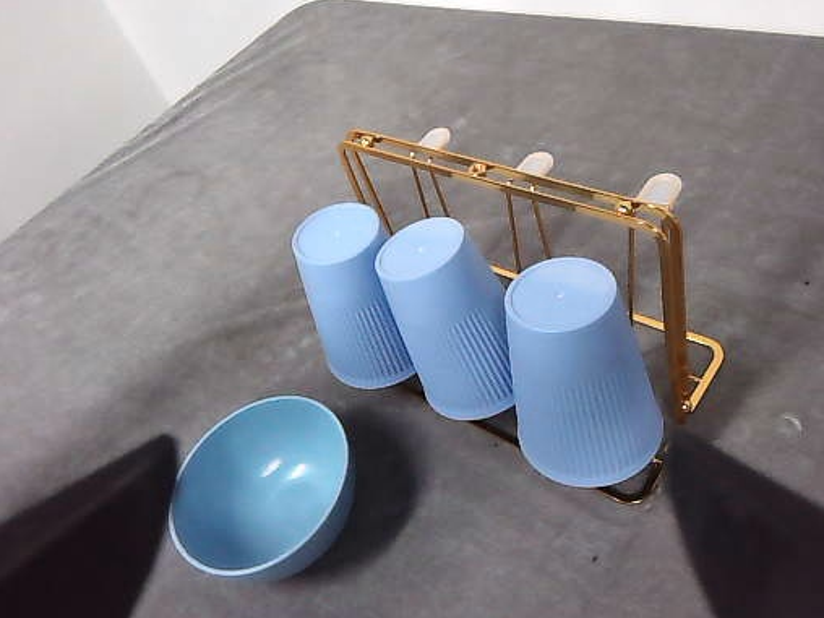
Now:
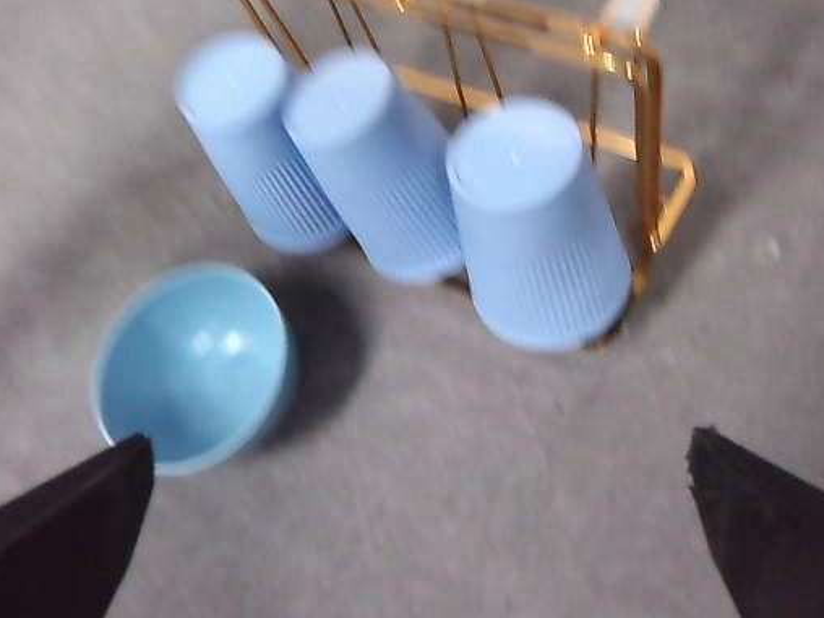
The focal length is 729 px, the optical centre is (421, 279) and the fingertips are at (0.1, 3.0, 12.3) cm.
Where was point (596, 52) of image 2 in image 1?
[628, 214]
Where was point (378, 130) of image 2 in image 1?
[451, 273]
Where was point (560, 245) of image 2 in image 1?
[596, 374]
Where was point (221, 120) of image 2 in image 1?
[325, 265]
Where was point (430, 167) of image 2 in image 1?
[490, 313]
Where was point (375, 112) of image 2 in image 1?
[449, 256]
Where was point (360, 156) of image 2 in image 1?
[435, 293]
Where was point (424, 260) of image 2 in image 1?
[479, 402]
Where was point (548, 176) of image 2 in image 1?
[588, 310]
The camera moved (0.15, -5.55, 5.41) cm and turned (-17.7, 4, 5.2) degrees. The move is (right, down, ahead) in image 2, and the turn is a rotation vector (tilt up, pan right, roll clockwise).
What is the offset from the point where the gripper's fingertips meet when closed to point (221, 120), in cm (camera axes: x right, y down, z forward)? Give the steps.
In image 1: (325, 265)
Lens distortion: small
With the camera's turn undone = (325, 265) rotated by (17.7, -4, -5.2) degrees = (254, 42)
Disparity in y = 42 - 120 = -78 px
Pixels from centre = 42 - 279 = -237 px
Depth = (focal length * move down - pixels from centre * move ahead) / disparity = (729 * (-5.55) - (-237) * 5.41) / (-78) = (-4045.95 - (-1282.17)) / (-78) = -2763.78 / (-78) = 35.4 cm
Right of the camera = (x - centre x) * depth / focal length = (221 - 421) * 35.4 / 729 = -9.7 cm
Down from the camera = (y - centre y) * depth / focal length = (120 - 279) * 35.4 / 729 = -7.7 cm
Offset = (right, down, depth) - fingertips = (-9.7, -7.7, 35.4) - (0.1, 3.0, 12.3) = (-9.8, -10.7, 23.1) cm
Between the fingers? no
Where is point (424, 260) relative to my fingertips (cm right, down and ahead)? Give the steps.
In image 1: (479, 402)
Lens distortion: small
With the camera's turn undone = (479, 402) rotated by (17.7, -4, -5.2) degrees = (428, 172)
Disparity in y = 172 - 260 = -88 px
Pixels from centre = 172 - 279 = -107 px
Depth = (focal length * move down - pixels from centre * move ahead) / disparity = (729 * (-5.55) - (-107) * 5.41) / (-88) = (-4045.95 - (-578.87)) / (-88) = -3467.08 / (-88) = 39.4 cm
Right of the camera = (x - centre x) * depth / focal length = (424 - 421) * 39.4 / 729 = 0.2 cm
Down from the camera = (y - centre y) * depth / focal length = (260 - 279) * 39.4 / 729 = -1.0 cm
Offset = (right, down, depth) - fingertips = (0.2, -1.0, 39.4) - (0.1, 3.0, 12.3) = (0.1, -4.0, 27.1) cm
Between the fingers? no
